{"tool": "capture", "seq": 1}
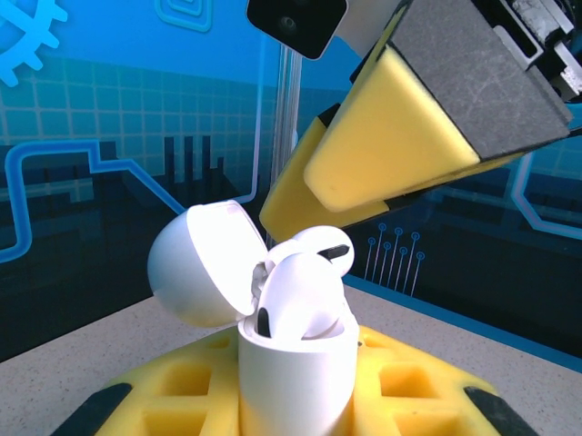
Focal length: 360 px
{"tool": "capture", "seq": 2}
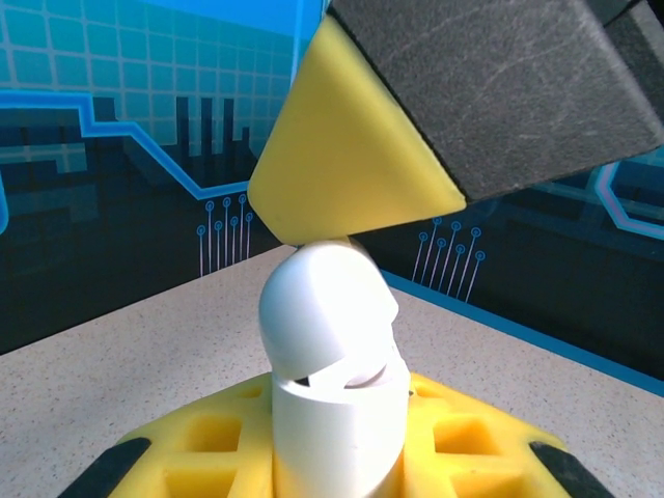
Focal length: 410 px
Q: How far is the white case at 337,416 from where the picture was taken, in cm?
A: The depth of the white case at 337,416 is 5.1 cm.
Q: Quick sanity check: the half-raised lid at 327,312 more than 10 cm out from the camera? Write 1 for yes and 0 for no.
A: 0
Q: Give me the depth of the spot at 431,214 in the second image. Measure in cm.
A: From where the picture was taken, the spot at 431,214 in the second image is about 6.2 cm away.
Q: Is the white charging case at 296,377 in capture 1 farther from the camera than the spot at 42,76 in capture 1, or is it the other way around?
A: Of the white charging case at 296,377 in capture 1 and the spot at 42,76 in capture 1, the one with the larger depth is the spot at 42,76 in capture 1.
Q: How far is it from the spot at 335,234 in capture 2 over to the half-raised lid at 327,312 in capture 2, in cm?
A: Measured in 3D, the distance from the spot at 335,234 in capture 2 to the half-raised lid at 327,312 in capture 2 is 2.3 cm.
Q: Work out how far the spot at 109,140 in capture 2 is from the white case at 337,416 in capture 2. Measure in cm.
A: The spot at 109,140 in capture 2 and the white case at 337,416 in capture 2 sit about 55.4 cm from each other.
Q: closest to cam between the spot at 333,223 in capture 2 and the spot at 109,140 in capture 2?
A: In the depth comparison of the spot at 333,223 in capture 2 and the spot at 109,140 in capture 2, the closer one is the spot at 333,223 in capture 2.
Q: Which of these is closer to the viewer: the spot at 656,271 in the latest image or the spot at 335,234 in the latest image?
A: In the comparison between the spot at 656,271 in the latest image and the spot at 335,234 in the latest image, the closer to the camera is the spot at 335,234 in the latest image.
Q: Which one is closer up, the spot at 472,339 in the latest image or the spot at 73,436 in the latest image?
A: Of the spot at 472,339 in the latest image and the spot at 73,436 in the latest image, nearest the camera position is the spot at 73,436 in the latest image.
